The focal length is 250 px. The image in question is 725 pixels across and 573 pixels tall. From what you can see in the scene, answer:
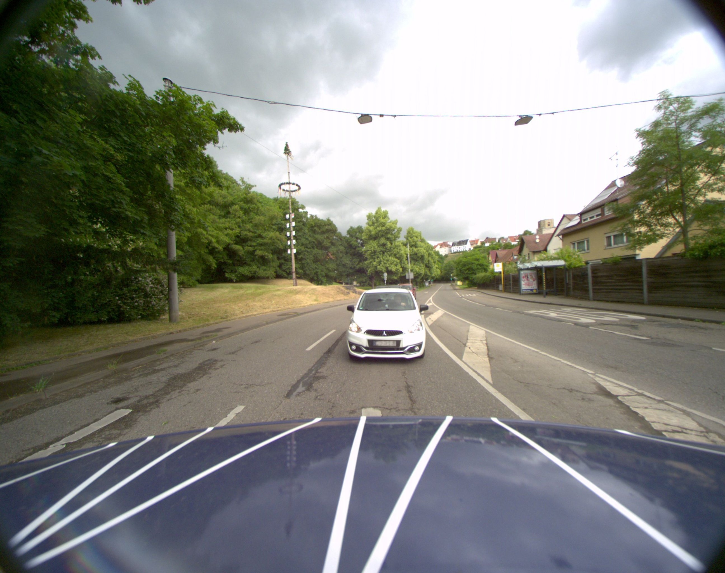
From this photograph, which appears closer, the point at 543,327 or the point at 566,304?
the point at 543,327

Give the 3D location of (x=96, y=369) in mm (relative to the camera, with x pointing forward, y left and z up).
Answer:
(5412, 5692, -1705)

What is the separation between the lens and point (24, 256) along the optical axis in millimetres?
6000

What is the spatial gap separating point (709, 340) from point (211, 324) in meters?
16.0

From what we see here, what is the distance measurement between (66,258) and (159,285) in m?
4.97

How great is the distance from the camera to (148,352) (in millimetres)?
6779

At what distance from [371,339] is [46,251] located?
8498 millimetres

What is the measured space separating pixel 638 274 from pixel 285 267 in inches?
1663

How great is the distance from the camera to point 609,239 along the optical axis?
24.6 meters

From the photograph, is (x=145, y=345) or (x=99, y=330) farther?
(x=99, y=330)

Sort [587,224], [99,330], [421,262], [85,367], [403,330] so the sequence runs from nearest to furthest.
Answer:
[403,330]
[85,367]
[99,330]
[587,224]
[421,262]

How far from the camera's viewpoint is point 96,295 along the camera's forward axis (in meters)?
8.13

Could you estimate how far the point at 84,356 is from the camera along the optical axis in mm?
6284

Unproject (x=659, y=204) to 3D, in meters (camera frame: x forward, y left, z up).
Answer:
(10.33, -11.98, 3.43)

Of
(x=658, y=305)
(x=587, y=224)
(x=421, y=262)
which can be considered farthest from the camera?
(x=421, y=262)

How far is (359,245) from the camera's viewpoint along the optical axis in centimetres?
6452

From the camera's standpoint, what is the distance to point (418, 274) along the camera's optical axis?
58828mm

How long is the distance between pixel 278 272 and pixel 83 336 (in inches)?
1449

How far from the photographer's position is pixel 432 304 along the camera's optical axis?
64.4ft

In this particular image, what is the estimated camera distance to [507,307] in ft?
52.1

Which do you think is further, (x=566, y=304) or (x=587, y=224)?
(x=587, y=224)

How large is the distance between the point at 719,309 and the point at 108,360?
1883cm

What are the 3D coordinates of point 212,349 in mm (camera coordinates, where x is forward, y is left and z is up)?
(7289, 4340, -1727)
